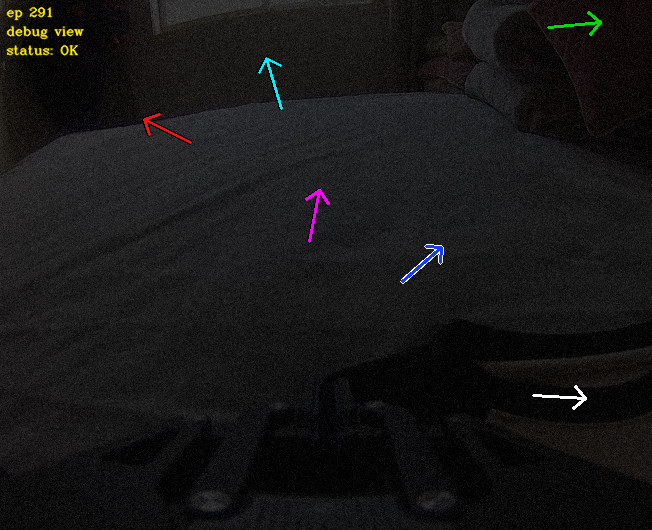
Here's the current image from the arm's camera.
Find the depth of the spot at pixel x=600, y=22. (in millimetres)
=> Along the camera's viewing axis, the spot at pixel x=600, y=22 is 397 millimeters out.
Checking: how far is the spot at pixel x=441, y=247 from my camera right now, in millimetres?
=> Along the camera's viewing axis, the spot at pixel x=441, y=247 is 254 millimeters out.
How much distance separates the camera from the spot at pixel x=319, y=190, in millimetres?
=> The spot at pixel x=319, y=190 has a depth from the camera of 364 millimeters.
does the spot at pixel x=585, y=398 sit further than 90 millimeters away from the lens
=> Yes
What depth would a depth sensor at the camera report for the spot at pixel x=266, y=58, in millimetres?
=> In this image, the depth of the spot at pixel x=266, y=58 is roughly 2006 millimeters.
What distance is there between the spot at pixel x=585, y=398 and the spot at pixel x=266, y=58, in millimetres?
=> The actual distance between the spot at pixel x=585, y=398 and the spot at pixel x=266, y=58 is close to 2312 millimeters.
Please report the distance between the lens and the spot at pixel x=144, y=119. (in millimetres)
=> From the viewpoint of this photo, the spot at pixel x=144, y=119 is 2138 millimeters away.
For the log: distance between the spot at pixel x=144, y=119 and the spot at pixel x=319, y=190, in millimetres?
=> The direct distance between the spot at pixel x=144, y=119 and the spot at pixel x=319, y=190 works out to 2281 millimeters.
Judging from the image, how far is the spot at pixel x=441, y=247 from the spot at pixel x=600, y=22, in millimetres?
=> In the real scene, the spot at pixel x=441, y=247 and the spot at pixel x=600, y=22 are separated by 538 millimeters, point to point.
